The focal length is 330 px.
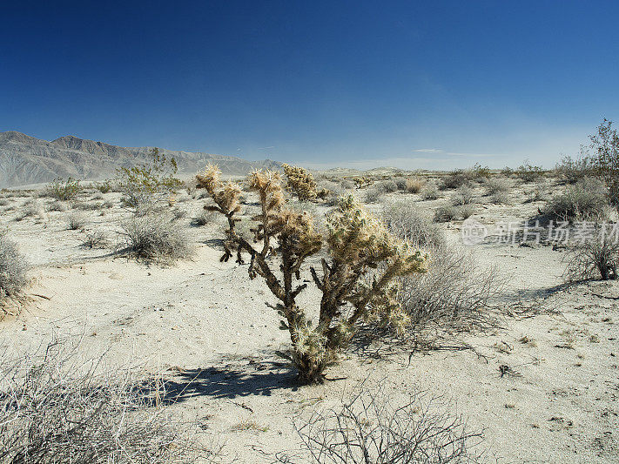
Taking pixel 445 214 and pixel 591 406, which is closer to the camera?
pixel 591 406

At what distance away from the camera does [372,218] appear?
2.77 m

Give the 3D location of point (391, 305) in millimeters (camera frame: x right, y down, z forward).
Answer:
(793, 712, 3168)

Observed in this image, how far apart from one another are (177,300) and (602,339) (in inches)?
247

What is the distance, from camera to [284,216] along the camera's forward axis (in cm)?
287

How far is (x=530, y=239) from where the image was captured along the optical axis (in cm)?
931

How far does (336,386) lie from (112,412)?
1933 mm

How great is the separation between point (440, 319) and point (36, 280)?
7.04 metres

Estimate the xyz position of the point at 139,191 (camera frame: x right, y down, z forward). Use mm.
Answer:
(-7969, -1912, 15171)

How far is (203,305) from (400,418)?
428 centimetres

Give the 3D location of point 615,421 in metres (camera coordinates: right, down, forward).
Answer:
(2.29, 1.42, 2.46)

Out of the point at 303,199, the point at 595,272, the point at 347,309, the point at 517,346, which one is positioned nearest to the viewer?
the point at 517,346

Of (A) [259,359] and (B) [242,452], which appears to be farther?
(A) [259,359]

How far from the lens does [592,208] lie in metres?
9.84

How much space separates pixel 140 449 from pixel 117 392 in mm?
427

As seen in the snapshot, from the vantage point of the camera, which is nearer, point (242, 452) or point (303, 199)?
point (242, 452)

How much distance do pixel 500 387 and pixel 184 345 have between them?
3.89m

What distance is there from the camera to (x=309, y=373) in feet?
10.4

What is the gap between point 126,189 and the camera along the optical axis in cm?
1531

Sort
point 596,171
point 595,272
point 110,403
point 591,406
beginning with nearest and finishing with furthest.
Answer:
1. point 110,403
2. point 591,406
3. point 595,272
4. point 596,171

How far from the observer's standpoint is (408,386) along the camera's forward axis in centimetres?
308

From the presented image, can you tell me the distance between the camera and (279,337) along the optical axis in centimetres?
493

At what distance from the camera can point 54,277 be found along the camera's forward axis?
6.60 metres
